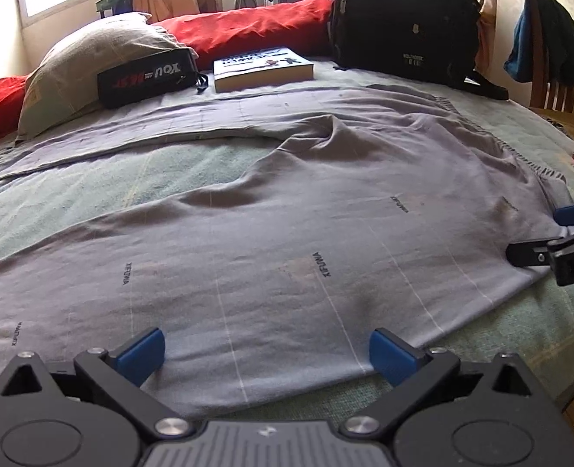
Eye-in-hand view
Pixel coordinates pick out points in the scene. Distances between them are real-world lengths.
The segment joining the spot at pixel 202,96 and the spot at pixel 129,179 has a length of 30 centimeters.
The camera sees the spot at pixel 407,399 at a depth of 7 centimeters.
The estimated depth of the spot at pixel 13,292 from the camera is 17 centimeters.
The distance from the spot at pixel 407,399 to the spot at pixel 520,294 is 16 centimeters.
